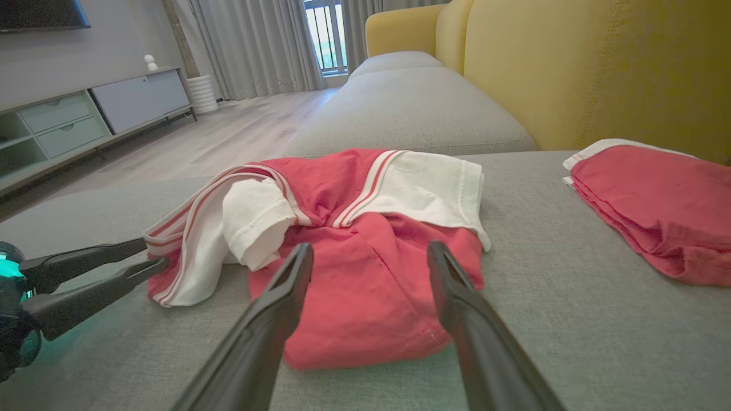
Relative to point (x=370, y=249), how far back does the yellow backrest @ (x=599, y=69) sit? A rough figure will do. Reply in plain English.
10 inches, approximately.
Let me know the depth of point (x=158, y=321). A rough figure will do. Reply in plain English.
I'd estimate 8 inches.
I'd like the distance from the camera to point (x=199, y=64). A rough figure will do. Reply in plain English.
Maybe 119 inches.
